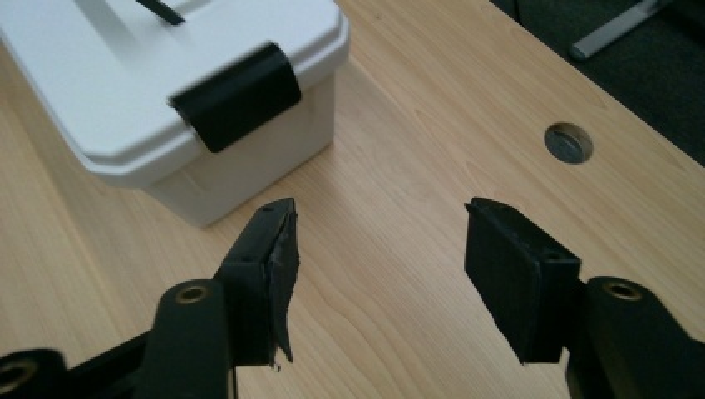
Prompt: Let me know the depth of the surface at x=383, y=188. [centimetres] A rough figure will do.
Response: 33 centimetres

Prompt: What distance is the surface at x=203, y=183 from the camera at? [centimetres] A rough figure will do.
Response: 26 centimetres

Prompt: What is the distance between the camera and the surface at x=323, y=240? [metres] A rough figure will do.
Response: 0.31 metres

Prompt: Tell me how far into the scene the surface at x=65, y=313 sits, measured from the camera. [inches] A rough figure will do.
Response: 11 inches

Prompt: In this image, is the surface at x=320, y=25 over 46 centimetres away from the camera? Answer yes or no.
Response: no

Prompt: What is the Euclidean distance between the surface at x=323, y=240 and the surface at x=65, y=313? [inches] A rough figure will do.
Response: 8 inches

